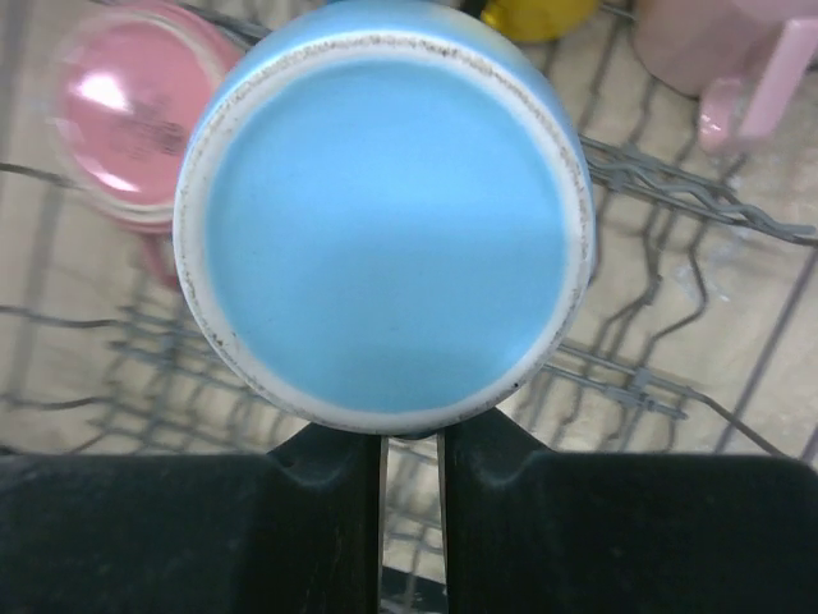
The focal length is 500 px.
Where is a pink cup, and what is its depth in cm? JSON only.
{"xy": [141, 69], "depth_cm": 18.6}
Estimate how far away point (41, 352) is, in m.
0.351
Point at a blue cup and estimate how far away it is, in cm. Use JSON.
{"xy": [385, 220], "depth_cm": 7.6}
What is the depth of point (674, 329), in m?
0.301
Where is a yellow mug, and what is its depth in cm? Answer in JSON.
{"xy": [520, 19], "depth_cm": 24.8}
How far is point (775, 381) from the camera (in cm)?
30.1
